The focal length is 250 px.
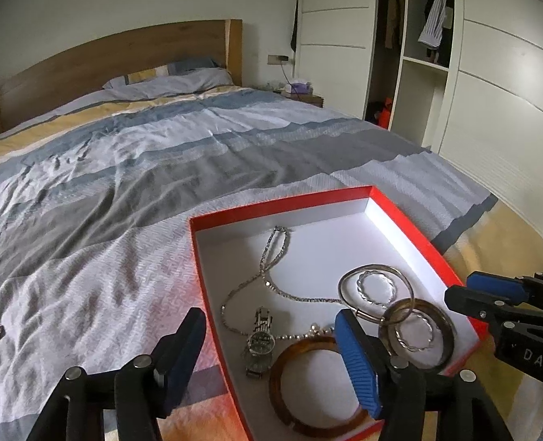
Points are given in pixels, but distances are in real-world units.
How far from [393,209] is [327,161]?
0.188m

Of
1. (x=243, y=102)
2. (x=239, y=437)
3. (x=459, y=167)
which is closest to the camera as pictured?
(x=239, y=437)

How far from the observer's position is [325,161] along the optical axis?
16.23 inches

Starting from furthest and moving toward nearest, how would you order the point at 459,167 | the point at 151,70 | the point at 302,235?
the point at 151,70, the point at 459,167, the point at 302,235

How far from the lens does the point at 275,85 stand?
5.916ft

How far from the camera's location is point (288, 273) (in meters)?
0.219

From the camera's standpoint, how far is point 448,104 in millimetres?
888

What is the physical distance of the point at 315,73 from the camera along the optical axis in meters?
1.625

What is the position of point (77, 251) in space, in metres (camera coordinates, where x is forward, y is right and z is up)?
(0.227, -0.227, -0.029)

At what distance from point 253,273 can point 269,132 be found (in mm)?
406

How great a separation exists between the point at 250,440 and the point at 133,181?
14.98 inches

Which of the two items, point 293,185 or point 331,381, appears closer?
point 331,381

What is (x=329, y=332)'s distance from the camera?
0.174 meters

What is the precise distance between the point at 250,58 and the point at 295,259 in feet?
6.092

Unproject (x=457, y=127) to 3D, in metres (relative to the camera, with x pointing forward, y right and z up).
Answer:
(0.893, 0.881, 0.477)

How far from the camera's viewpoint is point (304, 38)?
1.556 meters

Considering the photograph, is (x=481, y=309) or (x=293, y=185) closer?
(x=481, y=309)

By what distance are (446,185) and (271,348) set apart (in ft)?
1.356

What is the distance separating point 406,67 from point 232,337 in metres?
1.593

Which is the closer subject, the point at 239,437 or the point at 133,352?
the point at 239,437

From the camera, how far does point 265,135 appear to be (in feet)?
1.716

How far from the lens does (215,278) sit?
211mm

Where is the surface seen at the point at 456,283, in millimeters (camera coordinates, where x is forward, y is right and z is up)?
(175, 167, -51)
